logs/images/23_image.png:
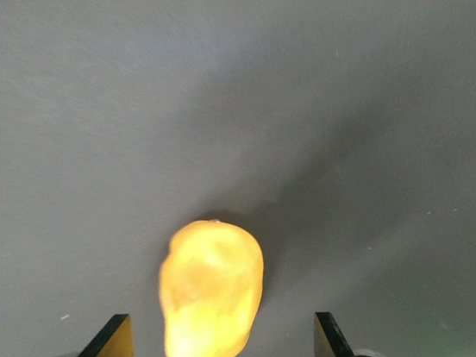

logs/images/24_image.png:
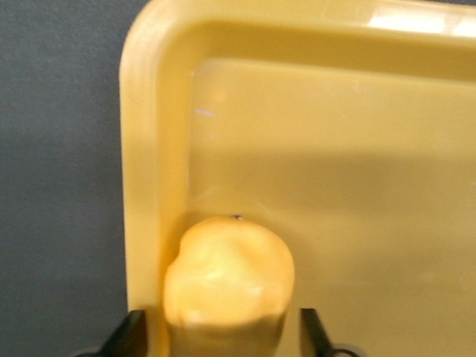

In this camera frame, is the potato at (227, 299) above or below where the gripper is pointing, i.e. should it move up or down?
up
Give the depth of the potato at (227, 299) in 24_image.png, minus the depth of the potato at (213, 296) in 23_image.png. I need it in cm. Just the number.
-4
